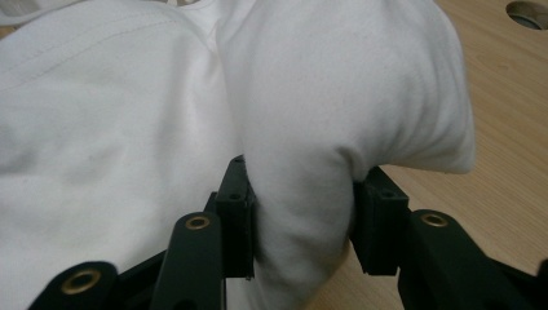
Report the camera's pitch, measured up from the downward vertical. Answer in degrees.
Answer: 29
